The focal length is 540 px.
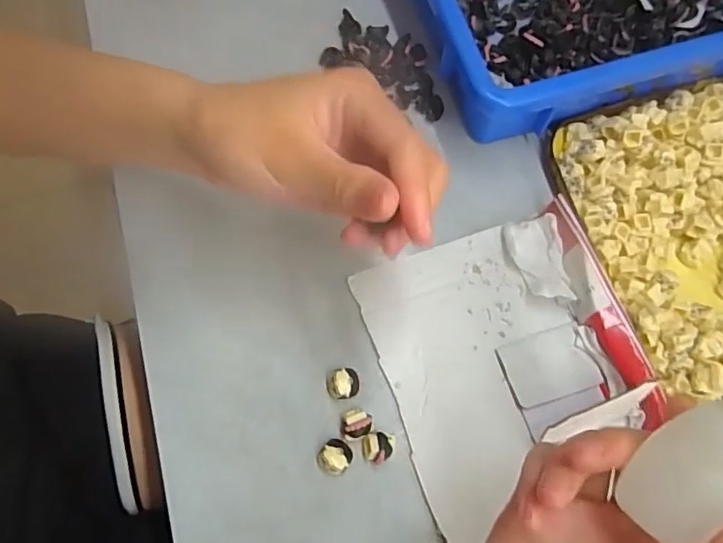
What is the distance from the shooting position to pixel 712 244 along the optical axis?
32.0 centimetres

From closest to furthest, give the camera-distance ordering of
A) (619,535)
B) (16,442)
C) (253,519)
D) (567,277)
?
(619,535) < (253,519) < (567,277) < (16,442)

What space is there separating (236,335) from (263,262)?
4.5cm

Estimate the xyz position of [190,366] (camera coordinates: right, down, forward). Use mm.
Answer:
(-94, 53, 306)

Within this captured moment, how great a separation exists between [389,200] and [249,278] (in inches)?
5.97

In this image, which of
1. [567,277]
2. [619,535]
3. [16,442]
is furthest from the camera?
[16,442]

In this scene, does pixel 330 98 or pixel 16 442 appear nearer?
pixel 330 98

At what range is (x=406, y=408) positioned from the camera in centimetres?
29.7

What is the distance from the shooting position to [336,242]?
32.2 cm

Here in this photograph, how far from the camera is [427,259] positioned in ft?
1.063

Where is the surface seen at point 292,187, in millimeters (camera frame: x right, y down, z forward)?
(-29, -35, 229)

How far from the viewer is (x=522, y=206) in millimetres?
334

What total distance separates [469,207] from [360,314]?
96 millimetres

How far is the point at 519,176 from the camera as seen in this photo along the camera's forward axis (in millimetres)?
344

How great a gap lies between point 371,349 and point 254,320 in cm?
6.9

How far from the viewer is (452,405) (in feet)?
0.977

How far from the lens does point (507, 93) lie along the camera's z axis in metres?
0.292

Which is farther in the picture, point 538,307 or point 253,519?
point 538,307

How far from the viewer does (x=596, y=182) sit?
31.5 cm

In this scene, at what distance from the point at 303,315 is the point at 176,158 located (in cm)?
10.9

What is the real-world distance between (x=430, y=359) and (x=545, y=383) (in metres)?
0.065

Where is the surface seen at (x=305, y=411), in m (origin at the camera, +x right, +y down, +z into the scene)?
(-0.030, 0.077, 0.299)

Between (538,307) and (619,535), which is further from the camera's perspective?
(538,307)
